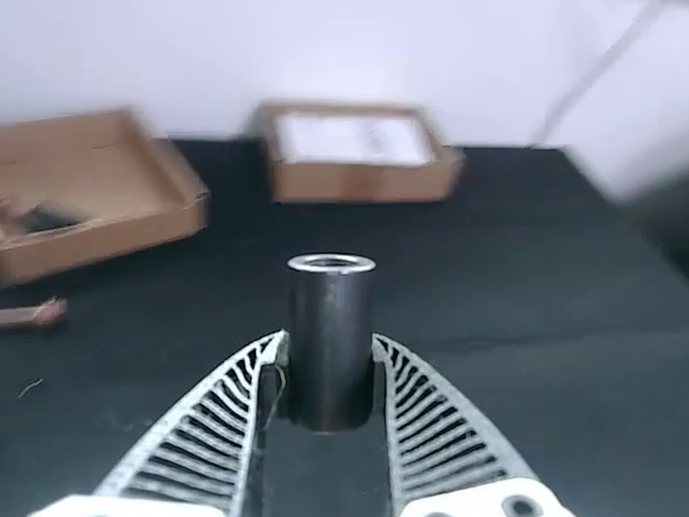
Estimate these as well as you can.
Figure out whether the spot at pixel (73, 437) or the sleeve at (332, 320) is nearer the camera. the sleeve at (332, 320)
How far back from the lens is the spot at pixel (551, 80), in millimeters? 637 millimeters
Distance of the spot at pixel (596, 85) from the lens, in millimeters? 659 millimeters
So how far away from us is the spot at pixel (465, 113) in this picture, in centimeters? 64.0 centimeters
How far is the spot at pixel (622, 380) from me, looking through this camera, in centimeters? 45.1 centimeters
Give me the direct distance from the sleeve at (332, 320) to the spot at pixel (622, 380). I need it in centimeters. 42.0 centimeters
